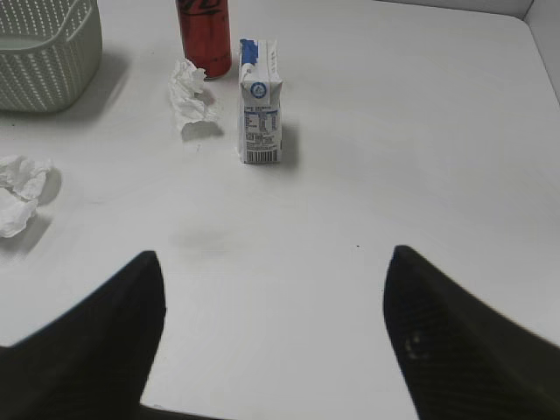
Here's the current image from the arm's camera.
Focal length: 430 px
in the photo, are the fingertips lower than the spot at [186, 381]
No

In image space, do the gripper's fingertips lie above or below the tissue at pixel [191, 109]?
Below

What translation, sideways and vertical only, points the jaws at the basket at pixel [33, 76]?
Left by 9.2 inches, up by 0.1 inches

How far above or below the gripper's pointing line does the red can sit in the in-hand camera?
Up by 2.1 inches

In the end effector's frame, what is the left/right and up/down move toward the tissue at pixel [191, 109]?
Left by 3.4 inches, down by 1.4 inches

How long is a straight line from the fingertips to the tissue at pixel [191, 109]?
14.6 inches

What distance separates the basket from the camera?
16.7 inches

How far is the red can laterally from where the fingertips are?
Left by 2.8 inches

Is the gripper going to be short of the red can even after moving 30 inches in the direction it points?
No

